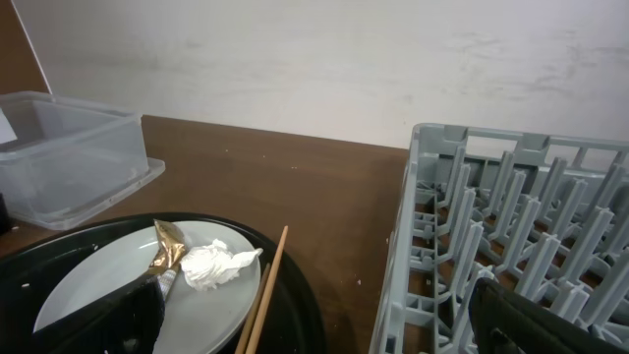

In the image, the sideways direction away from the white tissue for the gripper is right.
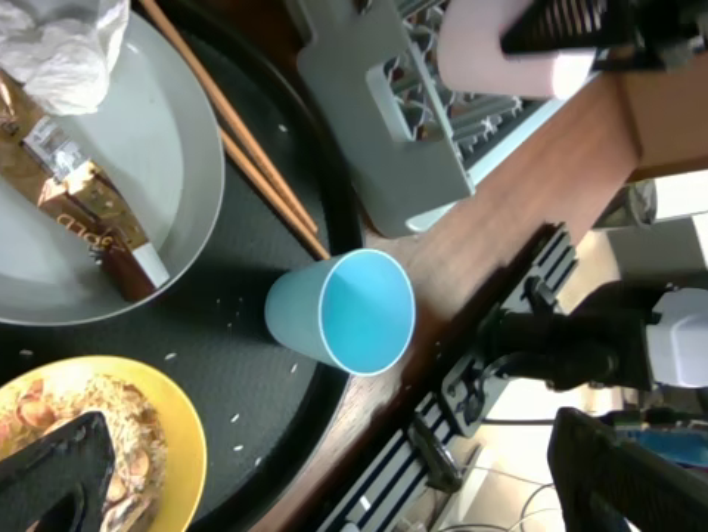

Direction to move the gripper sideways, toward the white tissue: left.
